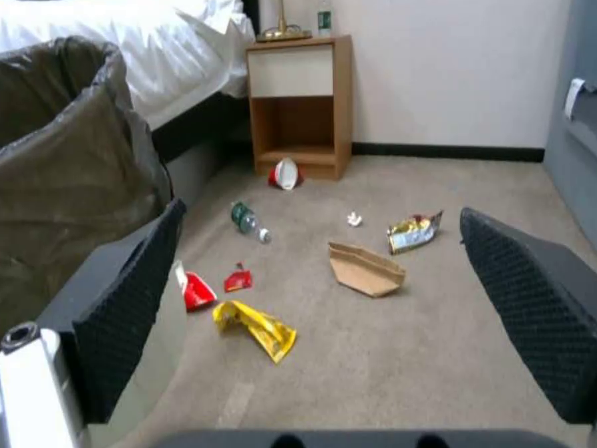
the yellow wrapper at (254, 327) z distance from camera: 675 mm
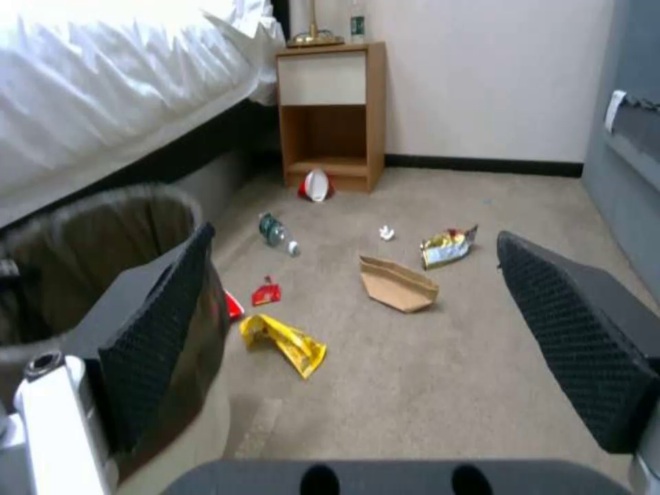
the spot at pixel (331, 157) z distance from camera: 1506 mm
